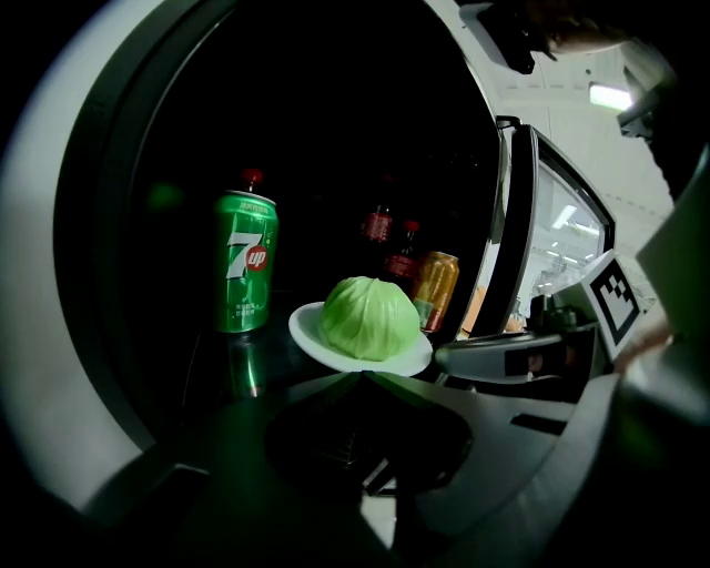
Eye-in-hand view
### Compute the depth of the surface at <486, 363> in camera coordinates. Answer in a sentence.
From the lens, the surface at <486, 363> is about 10.6 centimeters away.

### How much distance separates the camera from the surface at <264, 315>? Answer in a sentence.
The camera sees the surface at <264, 315> at a depth of 12.6 centimeters.

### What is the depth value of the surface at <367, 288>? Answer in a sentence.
The camera sees the surface at <367, 288> at a depth of 14.0 centimeters.

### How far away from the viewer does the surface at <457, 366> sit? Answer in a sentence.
The scene depth at the surface at <457, 366> is 12.5 centimeters.

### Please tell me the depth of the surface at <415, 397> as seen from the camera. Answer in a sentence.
The estimated depth of the surface at <415, 397> from the camera is 6.1 centimeters.

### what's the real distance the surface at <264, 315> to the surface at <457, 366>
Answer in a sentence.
From the surface at <264, 315> to the surface at <457, 366> it is 17.0 centimeters.

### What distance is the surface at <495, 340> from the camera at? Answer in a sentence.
Relative to the camera, the surface at <495, 340> sits at a depth of 11.0 centimeters.

